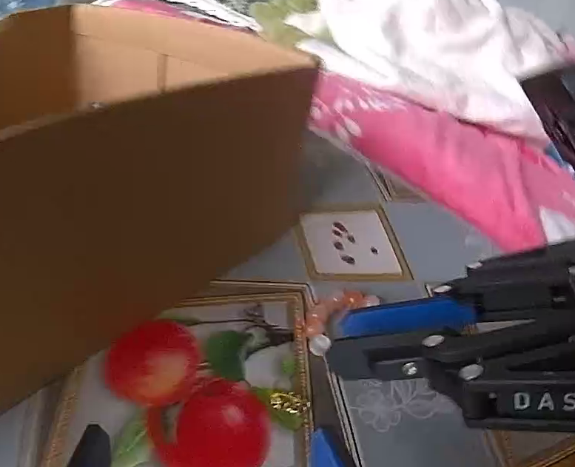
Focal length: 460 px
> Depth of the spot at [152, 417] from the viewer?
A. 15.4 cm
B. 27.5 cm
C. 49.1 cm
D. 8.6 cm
A. 15.4 cm
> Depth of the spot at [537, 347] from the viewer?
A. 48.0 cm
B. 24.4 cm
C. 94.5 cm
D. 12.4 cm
D. 12.4 cm
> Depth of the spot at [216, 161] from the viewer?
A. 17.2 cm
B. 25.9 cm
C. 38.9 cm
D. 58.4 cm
A. 17.2 cm
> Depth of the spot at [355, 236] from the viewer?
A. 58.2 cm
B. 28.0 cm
B. 28.0 cm
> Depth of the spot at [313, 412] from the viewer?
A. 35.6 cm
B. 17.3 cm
B. 17.3 cm
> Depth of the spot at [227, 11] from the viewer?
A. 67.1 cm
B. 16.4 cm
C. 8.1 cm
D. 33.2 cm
A. 67.1 cm
